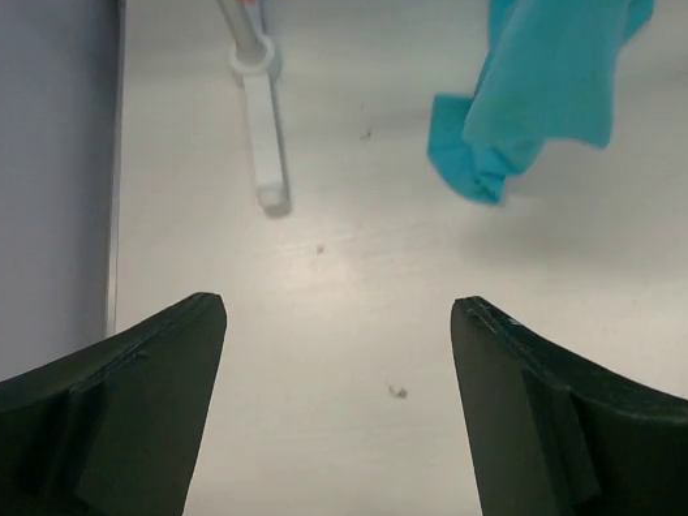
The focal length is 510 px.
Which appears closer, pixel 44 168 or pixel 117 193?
pixel 44 168

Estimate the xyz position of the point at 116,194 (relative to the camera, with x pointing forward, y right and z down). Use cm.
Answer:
(58.5, -26.1, -7.3)

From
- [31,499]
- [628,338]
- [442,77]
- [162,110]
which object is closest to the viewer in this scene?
[31,499]

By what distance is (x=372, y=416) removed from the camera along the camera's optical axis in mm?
477

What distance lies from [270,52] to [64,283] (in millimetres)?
330

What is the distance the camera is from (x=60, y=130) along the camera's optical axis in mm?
541

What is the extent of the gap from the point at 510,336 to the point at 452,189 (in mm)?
434

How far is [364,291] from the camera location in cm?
51.0

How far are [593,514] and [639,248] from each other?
19.13 inches

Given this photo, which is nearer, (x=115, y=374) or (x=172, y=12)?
(x=115, y=374)

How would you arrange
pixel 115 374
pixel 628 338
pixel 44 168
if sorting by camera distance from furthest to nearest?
pixel 44 168 → pixel 628 338 → pixel 115 374

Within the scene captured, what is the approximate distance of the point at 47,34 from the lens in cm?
54.1

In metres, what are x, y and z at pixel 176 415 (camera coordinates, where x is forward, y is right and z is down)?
(0.113, -0.037, 0.034)

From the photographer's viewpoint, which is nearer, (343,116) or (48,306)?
(48,306)

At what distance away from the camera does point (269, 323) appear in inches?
20.28

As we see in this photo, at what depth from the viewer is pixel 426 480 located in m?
0.46

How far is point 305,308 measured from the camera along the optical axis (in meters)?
0.51

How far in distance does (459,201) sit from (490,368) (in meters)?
0.43

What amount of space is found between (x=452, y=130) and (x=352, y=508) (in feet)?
1.26

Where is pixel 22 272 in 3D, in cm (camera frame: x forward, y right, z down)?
(46.1, -28.9, 1.3)

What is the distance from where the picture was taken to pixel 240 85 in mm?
590

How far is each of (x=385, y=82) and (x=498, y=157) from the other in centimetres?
16.5

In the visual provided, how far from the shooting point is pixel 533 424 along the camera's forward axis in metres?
0.08
